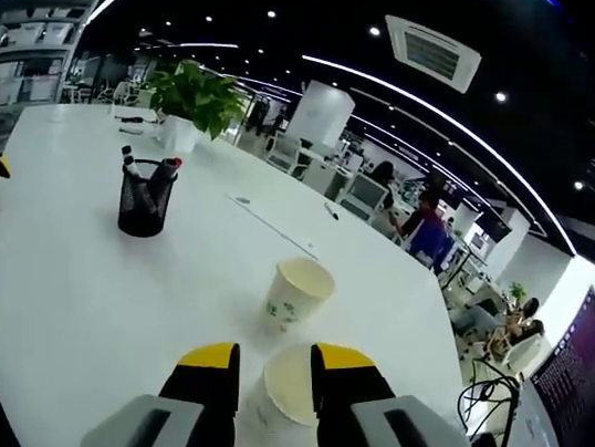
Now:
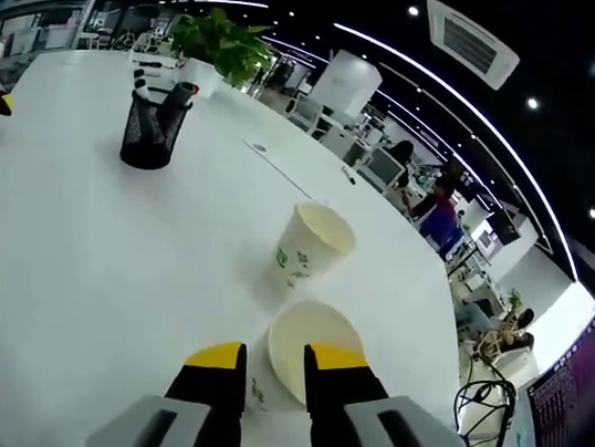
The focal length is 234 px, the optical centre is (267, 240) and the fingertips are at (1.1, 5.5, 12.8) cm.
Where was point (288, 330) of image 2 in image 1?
[282, 369]
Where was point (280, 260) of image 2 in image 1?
[271, 310]
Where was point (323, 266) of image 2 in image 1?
[307, 311]
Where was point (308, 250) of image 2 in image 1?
[292, 300]
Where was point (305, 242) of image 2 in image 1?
[289, 294]
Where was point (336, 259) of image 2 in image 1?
[318, 303]
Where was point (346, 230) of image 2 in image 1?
[326, 276]
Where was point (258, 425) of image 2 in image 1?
[265, 444]
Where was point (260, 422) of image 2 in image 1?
[266, 440]
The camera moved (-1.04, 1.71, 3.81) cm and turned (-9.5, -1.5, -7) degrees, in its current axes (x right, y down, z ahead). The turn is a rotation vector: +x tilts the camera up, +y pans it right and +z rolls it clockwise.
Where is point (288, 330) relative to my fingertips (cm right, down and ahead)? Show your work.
Match in image 1: (282, 369)
Lens distortion: too large to triangulate
Estimated depth ≈ 11.6 cm
Right of the camera ≈ 1.1 cm
Down from the camera ≈ 4.7 cm
Offset = (right, down, depth) − fingertips = (1.1, 4.7, 11.6) − (1.1, 5.5, 12.8) = (0.0, -0.8, -1.2) cm
Would the fingertips close on that exact spot? yes
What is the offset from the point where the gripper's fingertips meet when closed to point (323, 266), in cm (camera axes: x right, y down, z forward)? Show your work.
Match in image 1: (307, 311)
Lens distortion: small
With the camera's turn undone = (307, 311) rotated by (9.5, 1.5, 7) degrees = (305, 275)
Shift in x = 305 − 323 = -18 px
Pixels from centre = 305 − 267 = 38 px
Depth = (focal length × move right − pixels from centre × move ahead) / shift = (234 × (-1.04) − 38 × 3.81) / (-18) = (-243.36 − 144.78) / (-18) = -388.14 / (-18) = 21.6 cm
Right of the camera = (x − centre x) × depth / focal length = (323 − 267) × 21.6 / 234 = 5.2 cm
Down from the camera = (y − centre y) × depth / focal length = (266 − 240) × 21.6 / 234 = 2.4 cm
Offset = (right, down, depth) − fingertips = (5.2, 2.4, 21.6) − (1.1, 5.5, 12.8) = (4.1, -3.1, 8.8) cm
Would the fingertips close on that exact spot? no
